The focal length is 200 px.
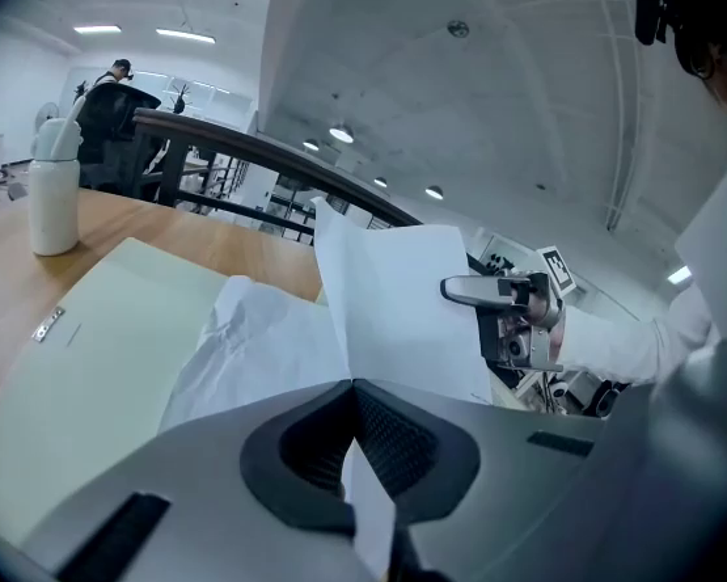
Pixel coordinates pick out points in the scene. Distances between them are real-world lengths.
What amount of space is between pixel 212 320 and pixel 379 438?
20.4cm

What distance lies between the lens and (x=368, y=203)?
76.5 cm

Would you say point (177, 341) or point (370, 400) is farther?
point (177, 341)

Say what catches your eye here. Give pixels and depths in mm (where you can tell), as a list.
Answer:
- bottle (55, 195)
- folder (97, 361)
- paper (391, 307): 183 mm

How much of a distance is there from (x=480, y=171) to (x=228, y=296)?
5.84 m

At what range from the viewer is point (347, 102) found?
3294mm

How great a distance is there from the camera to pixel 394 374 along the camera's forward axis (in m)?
0.16

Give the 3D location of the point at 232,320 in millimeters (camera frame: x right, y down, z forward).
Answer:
(-154, 36, 204)

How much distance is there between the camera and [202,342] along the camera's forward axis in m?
0.15

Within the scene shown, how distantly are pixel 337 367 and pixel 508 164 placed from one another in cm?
544.0

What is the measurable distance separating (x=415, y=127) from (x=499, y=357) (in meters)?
5.09

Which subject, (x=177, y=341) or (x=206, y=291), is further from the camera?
(x=206, y=291)

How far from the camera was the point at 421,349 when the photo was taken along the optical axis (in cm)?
18.3

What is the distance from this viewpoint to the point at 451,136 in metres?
3.49

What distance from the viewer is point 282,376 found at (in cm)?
18.9

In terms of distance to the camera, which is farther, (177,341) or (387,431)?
(177,341)

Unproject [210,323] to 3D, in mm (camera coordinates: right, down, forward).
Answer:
(-164, 36, 177)

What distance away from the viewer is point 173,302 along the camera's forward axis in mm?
157
